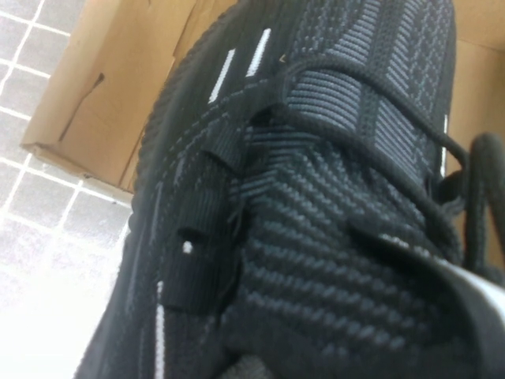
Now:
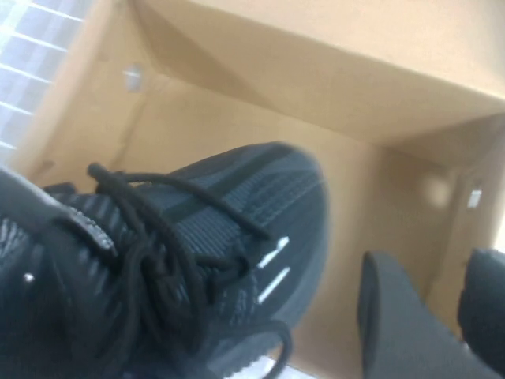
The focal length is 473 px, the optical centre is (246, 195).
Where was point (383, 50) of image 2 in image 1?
out of view
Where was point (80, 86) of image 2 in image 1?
out of view
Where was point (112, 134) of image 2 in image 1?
[165, 48]
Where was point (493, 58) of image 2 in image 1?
out of view
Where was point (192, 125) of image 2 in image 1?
hidden
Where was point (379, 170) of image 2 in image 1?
[494, 76]
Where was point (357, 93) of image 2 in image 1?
out of view
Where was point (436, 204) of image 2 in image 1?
out of view
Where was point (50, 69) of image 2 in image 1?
out of view
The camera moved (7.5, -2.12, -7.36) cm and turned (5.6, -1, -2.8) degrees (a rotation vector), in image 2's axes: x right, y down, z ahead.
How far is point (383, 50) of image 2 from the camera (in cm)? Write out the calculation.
Same point in image 1: out of view, so can't triangulate
Depth ≈ 33.7 cm
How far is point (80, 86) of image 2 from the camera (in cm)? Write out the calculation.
Same point in image 1: out of view, so can't triangulate
Depth ≈ 37.0 cm
